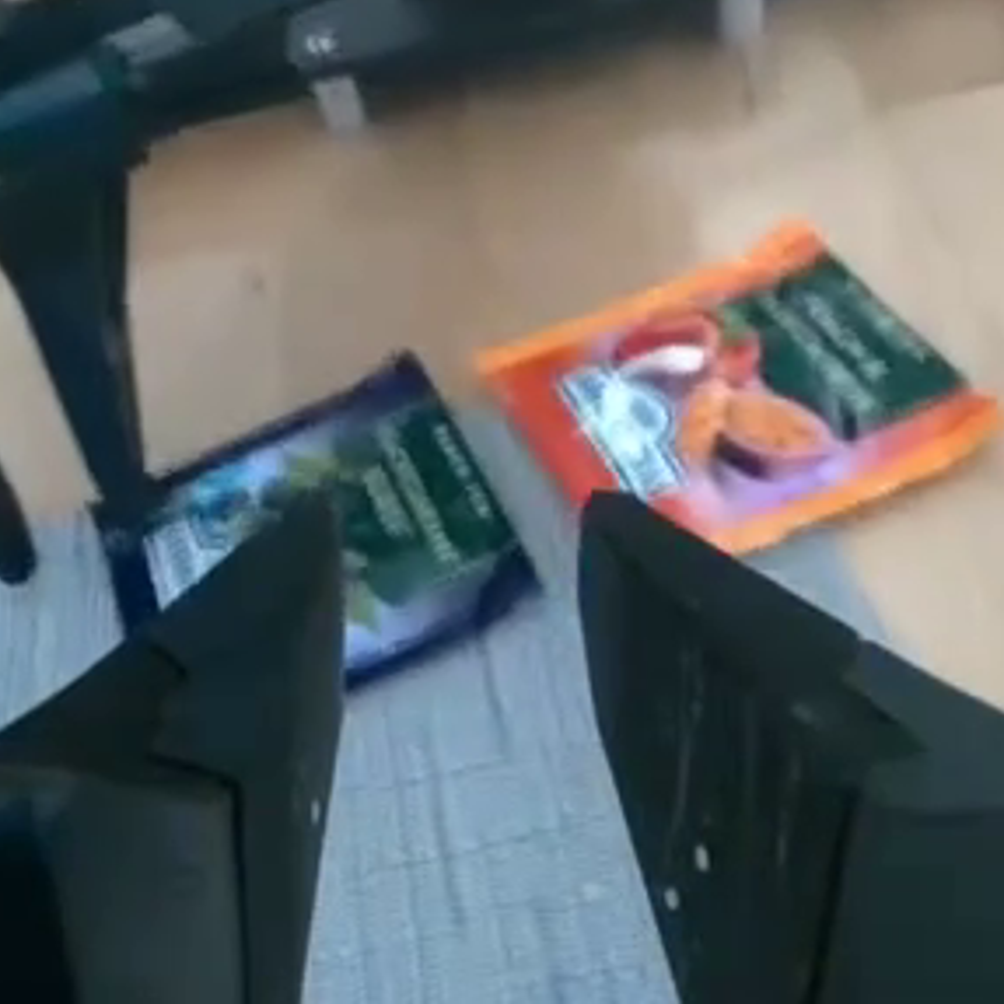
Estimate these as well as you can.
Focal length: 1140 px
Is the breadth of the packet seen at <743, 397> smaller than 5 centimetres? Nope
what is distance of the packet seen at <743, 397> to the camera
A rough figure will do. Approximately 22 centimetres.
